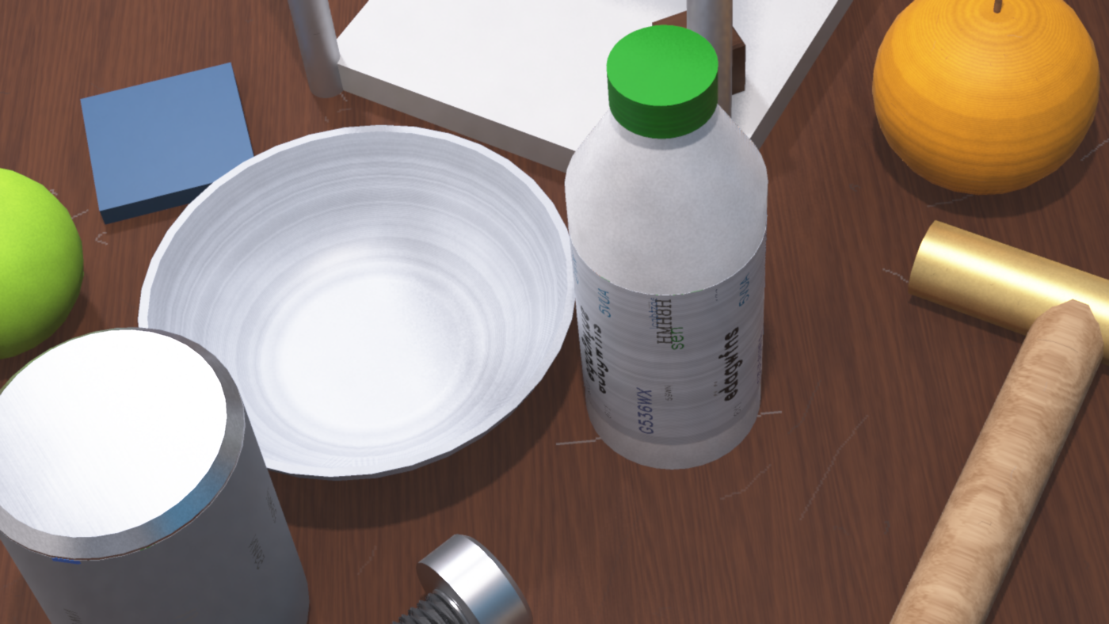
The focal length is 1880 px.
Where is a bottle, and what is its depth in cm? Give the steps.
Location: (668, 256)
Opposite edges: (570, 247), (765, 247)
Apparent size = 765 - 570 = 195 px
Actual size ≈ 5.7 cm
Distance from the camera = focal length * actual size / apparent size = 1880 * 5.7 / 195 = 55.0 cm
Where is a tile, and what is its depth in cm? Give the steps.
Location: (164, 141)
Opposite edges: (91, 162), (246, 124)
Apparent size = sqrt((246 - 91)^2 + (162 - 124)^2) = 160 px
Actual size ≈ 5.9 cm
Distance from the camera = focal length * actual size / apparent size = 1880 * 5.9 / 160 = 69.3 cm
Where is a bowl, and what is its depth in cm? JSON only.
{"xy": [369, 295], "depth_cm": 65.9}
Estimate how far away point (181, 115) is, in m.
0.71
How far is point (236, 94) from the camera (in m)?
0.72
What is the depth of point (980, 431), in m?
0.61
